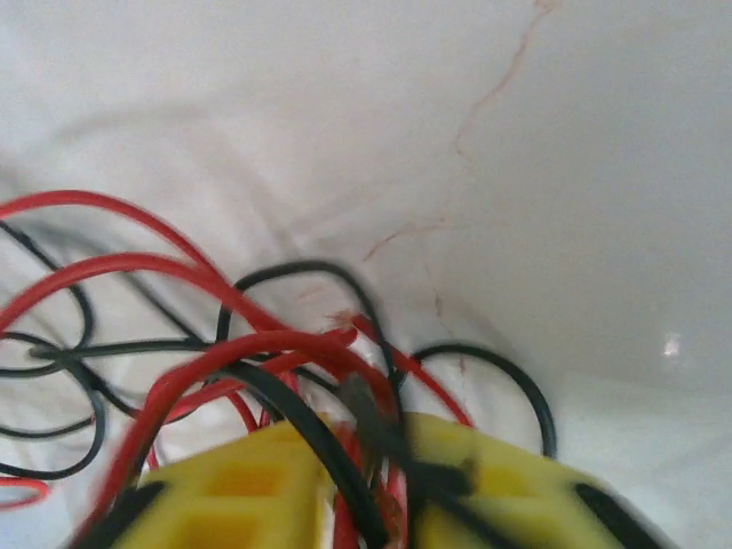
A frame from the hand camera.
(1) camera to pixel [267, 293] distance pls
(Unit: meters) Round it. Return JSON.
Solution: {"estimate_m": 0.12}
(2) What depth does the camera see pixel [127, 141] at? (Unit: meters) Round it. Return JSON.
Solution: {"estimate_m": 0.12}
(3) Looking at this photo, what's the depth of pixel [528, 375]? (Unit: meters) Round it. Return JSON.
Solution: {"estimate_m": 0.10}
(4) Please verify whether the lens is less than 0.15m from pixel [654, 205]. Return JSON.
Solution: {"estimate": true}
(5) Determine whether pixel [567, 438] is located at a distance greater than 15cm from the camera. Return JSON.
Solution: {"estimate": false}
